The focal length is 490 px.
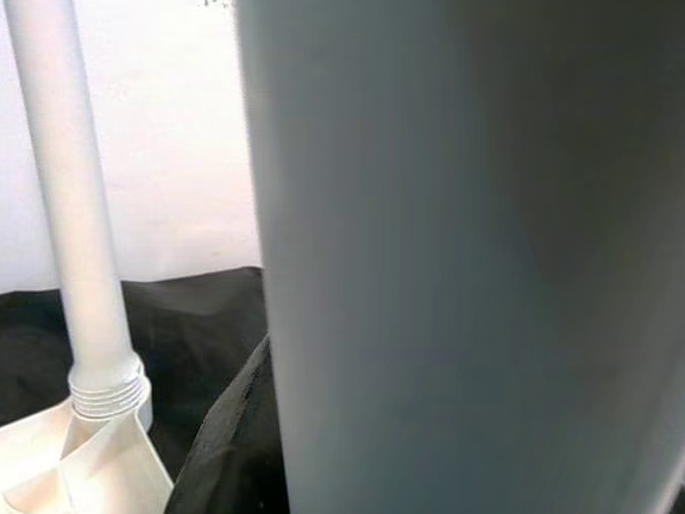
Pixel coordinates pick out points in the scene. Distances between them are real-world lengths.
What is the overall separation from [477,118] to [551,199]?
0.034 ft

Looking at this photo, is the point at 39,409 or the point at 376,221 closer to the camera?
the point at 376,221

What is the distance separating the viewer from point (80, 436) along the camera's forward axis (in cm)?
38.9

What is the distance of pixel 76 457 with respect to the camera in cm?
36.9

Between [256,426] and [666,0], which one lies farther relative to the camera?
[256,426]

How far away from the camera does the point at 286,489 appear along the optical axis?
6.9 centimetres

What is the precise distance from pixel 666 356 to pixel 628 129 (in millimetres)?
25

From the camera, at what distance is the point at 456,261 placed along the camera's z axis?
49 mm

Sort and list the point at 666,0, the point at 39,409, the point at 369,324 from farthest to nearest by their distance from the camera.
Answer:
the point at 39,409
the point at 369,324
the point at 666,0

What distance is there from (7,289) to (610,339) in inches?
21.39

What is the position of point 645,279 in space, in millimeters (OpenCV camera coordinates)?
(30, 2, 46)

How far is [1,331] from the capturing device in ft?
1.500

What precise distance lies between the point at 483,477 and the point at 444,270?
2.9 cm

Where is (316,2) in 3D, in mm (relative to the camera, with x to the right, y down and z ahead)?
(-2, -23, 43)

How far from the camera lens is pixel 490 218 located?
47mm

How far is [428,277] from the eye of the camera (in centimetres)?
5.1

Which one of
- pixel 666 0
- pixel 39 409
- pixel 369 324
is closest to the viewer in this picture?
pixel 666 0

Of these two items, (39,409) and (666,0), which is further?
(39,409)

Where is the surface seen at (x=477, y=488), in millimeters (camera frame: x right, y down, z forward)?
(17, 29, 61)

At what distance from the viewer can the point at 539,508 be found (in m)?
0.060

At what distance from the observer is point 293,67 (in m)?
0.048

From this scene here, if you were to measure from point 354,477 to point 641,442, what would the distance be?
0.035 meters
